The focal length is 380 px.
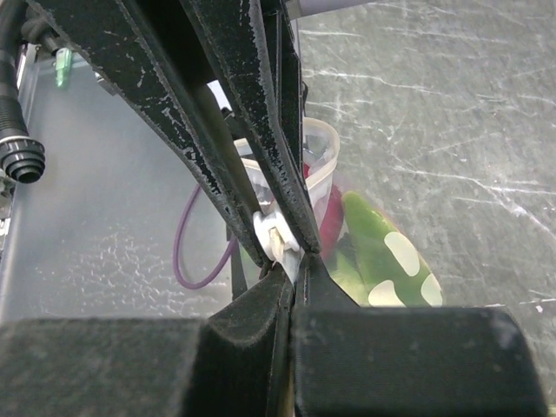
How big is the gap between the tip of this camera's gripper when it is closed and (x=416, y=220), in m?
0.37

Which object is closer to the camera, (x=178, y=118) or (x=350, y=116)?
(x=178, y=118)

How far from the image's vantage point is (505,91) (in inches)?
19.71

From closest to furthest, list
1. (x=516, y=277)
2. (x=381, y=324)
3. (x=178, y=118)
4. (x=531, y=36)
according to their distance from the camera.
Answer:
(x=381, y=324), (x=178, y=118), (x=516, y=277), (x=531, y=36)

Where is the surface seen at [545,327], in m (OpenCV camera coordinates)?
(0.306, 0.137, 0.399)

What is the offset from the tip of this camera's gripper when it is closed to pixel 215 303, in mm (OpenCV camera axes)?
(-93, 109, 367)

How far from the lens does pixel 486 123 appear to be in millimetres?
493

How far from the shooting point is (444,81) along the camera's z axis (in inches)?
20.94

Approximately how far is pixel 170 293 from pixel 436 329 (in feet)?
1.78

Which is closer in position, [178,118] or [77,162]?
[178,118]

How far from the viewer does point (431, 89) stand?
1.748 ft

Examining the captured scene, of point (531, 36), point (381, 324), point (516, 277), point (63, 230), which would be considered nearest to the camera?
point (381, 324)

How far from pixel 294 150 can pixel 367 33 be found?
555 millimetres

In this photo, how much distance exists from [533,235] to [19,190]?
0.79 metres

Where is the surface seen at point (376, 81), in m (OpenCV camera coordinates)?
(0.151, -0.195, 0.563)

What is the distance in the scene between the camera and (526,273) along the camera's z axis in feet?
1.39

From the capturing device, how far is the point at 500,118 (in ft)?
1.61

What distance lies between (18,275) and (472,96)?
73.5cm

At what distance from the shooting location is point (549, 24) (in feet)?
1.69

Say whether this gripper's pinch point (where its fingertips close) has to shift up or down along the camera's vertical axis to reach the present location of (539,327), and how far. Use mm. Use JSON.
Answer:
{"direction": "down", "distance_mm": 119}

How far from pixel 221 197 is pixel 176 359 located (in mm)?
78

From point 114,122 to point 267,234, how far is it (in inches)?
25.33

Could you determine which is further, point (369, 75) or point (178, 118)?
point (369, 75)

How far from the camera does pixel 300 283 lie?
10.2cm

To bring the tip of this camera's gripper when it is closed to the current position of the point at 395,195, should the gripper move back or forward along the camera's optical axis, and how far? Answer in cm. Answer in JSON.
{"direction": "forward", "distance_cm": 34.9}

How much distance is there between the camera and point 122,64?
9.2 cm

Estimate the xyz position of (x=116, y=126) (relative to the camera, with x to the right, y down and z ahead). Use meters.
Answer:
(-0.270, -0.139, 0.667)
